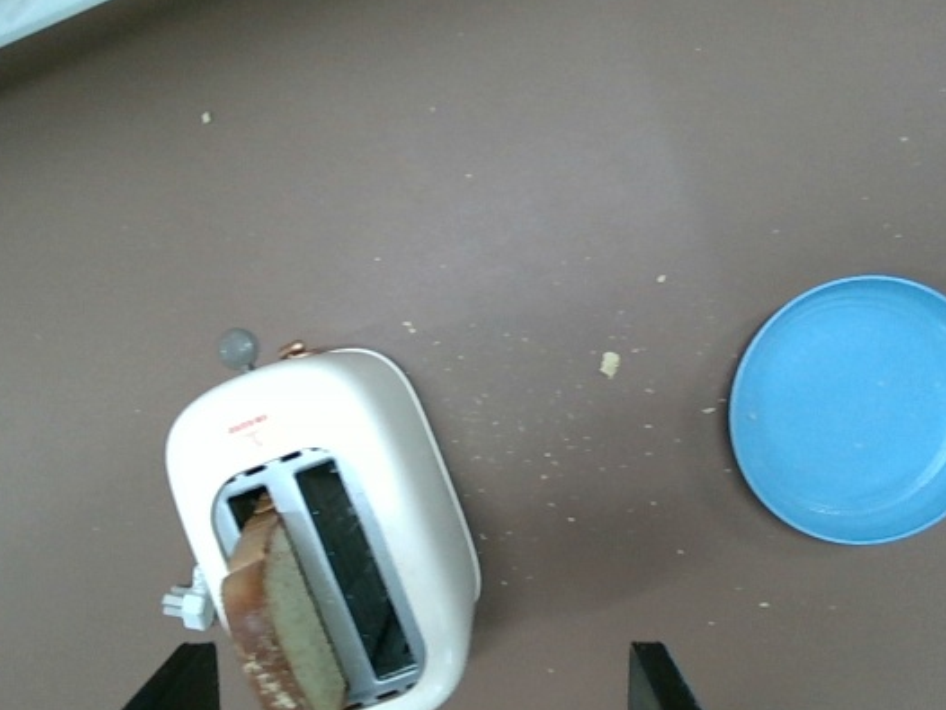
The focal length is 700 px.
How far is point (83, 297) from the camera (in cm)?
54.4
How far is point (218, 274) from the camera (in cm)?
53.8
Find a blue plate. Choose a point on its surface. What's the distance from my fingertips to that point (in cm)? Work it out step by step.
Where the fingertips would meet: at (426, 657), depth ≈ 16.4 cm
Blue plate: at (865, 412), depth ≈ 52.5 cm
Ahead = object depth − fingertip depth = 52.5 − 16.4 = 36.1 cm
Right of the fingertips ≈ 31.1 cm
Down from the fingertips ≈ -4.8 cm
Distance = √(ahead² + right² + down²) = √(36.1² + 31.1² + (-4.8)²) = 47.9 cm
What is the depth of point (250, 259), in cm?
53.7
